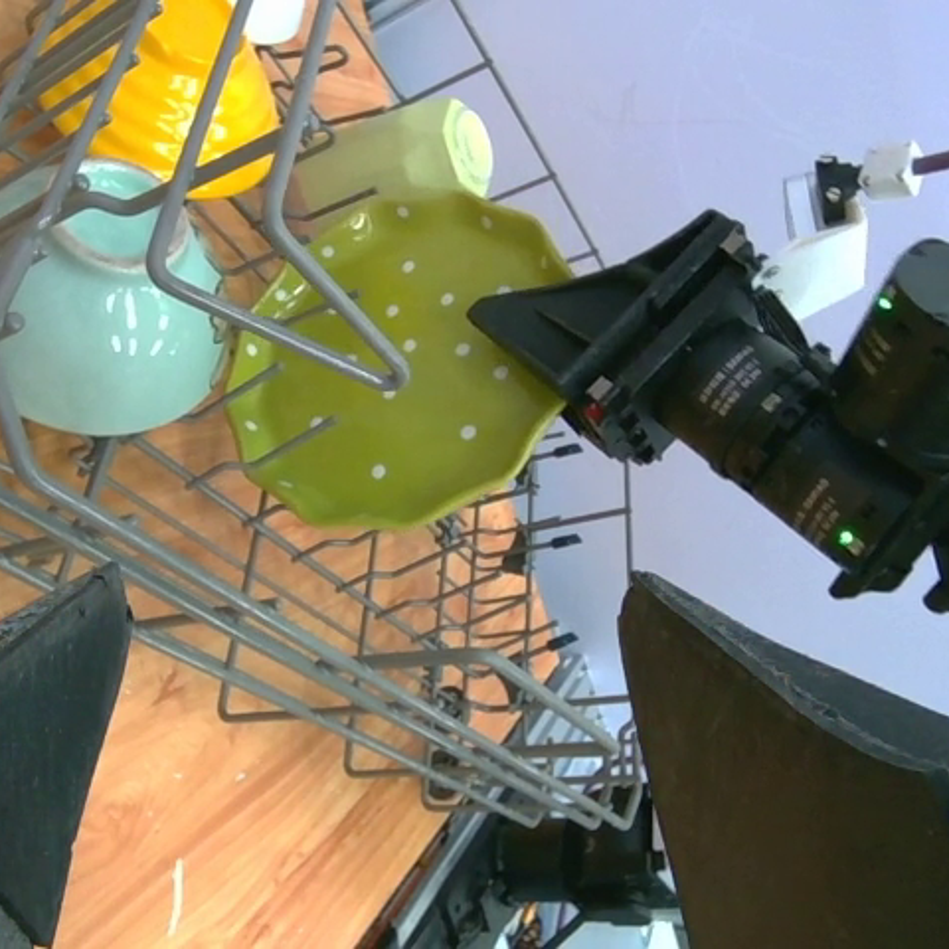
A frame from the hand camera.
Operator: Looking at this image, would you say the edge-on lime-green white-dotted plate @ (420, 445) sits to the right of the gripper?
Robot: Yes.
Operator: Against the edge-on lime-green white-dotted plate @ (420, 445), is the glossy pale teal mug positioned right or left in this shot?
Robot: Left.
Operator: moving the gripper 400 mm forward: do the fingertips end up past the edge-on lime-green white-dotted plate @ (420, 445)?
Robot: Yes.
